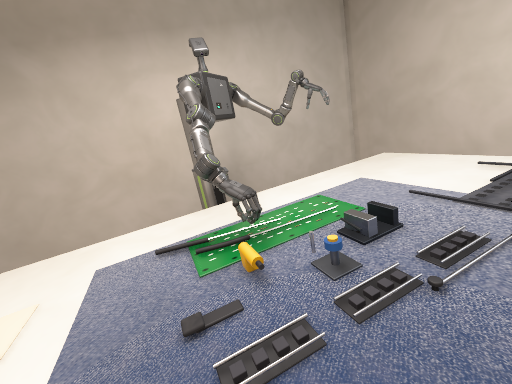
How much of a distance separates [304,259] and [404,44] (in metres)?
2.780

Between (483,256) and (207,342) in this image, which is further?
(483,256)

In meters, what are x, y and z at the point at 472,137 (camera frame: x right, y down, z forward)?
(1.949, -0.491, 2.146)

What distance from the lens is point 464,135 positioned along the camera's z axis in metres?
2.196

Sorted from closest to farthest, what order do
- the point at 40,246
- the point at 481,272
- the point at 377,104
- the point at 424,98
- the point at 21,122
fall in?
1. the point at 481,272
2. the point at 21,122
3. the point at 40,246
4. the point at 424,98
5. the point at 377,104

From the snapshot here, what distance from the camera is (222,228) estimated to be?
3.552 ft

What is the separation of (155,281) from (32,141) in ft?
6.830

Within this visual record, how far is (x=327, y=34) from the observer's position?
2916mm

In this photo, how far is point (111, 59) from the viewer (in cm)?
210.2

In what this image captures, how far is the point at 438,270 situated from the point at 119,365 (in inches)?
29.47

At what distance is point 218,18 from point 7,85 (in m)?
1.887

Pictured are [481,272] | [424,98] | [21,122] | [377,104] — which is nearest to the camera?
[481,272]

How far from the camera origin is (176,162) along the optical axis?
8.108ft

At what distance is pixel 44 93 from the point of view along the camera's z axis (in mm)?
1963

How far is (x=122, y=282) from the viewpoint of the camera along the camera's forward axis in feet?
2.642

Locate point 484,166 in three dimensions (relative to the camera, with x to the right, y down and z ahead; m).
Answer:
(1.155, -0.129, 1.205)

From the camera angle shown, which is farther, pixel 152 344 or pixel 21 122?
pixel 21 122

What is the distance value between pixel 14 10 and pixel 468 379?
3080mm

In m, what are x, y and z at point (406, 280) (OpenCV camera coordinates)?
(0.351, 0.207, 0.557)

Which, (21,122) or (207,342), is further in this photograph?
(21,122)

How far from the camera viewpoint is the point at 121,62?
213.5cm

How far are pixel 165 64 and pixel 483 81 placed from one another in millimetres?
2780

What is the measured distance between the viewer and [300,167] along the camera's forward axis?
3096 millimetres
